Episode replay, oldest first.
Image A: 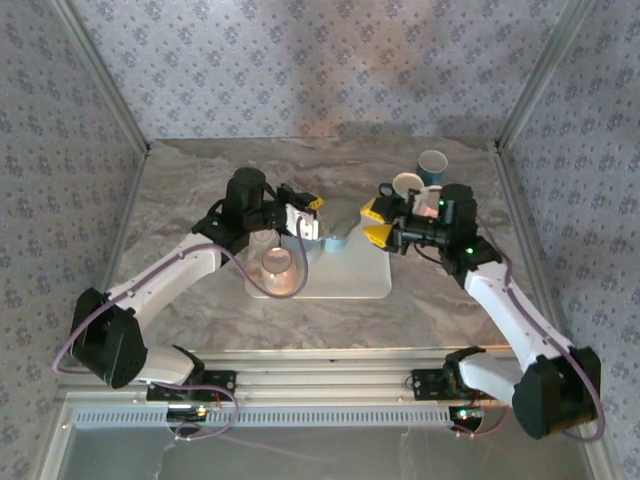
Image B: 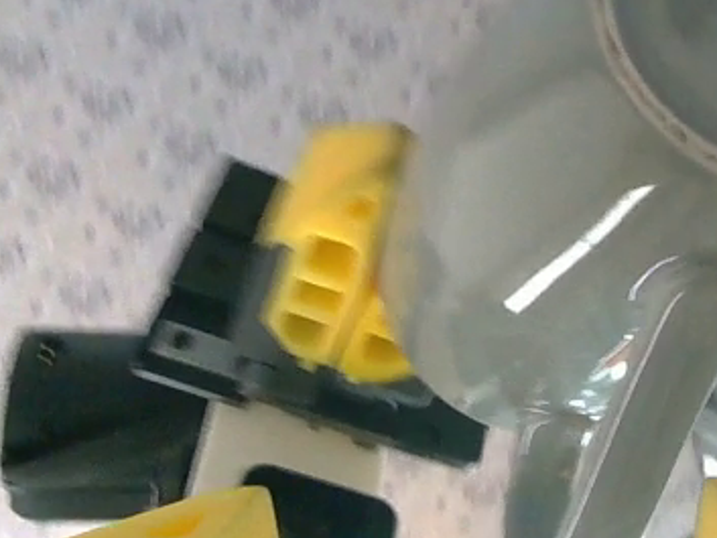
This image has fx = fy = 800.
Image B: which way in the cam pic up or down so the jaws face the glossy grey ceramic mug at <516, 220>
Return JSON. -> {"result": "up"}
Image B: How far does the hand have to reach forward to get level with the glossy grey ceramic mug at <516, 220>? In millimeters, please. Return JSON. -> {"result_mm": 35}
